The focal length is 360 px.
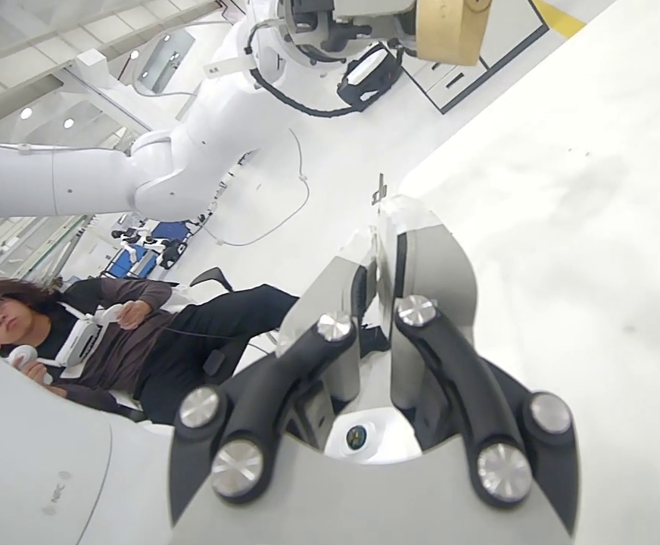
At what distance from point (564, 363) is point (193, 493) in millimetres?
271

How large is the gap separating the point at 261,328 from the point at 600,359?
3.719ft

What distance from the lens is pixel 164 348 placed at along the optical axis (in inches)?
52.52

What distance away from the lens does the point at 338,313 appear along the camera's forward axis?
9.1 cm

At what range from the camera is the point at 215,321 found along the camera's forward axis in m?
1.29

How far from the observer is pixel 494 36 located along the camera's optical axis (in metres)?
1.85

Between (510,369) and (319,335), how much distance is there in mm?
257

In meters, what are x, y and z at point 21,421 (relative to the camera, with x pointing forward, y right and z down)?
(0.377, -0.303, 0.147)

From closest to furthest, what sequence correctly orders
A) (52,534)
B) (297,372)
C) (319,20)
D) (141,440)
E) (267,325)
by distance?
(297,372)
(319,20)
(52,534)
(141,440)
(267,325)

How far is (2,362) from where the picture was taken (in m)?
0.40

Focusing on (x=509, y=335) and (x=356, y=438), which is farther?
(x=356, y=438)

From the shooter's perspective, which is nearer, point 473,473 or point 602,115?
point 473,473

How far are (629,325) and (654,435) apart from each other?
69 millimetres

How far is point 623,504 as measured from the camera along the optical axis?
196 millimetres

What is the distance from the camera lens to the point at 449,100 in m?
2.18

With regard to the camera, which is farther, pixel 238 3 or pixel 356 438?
pixel 238 3

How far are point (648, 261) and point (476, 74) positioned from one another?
2.26 meters

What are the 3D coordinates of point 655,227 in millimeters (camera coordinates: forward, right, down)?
(243, 240, -31)

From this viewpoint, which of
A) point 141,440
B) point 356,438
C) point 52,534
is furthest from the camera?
point 356,438

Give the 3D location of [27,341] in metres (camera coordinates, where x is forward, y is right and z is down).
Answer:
(1.202, -0.959, 0.218)

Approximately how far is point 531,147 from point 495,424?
1.372 feet

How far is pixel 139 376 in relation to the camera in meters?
1.33

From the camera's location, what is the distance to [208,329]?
1.29m
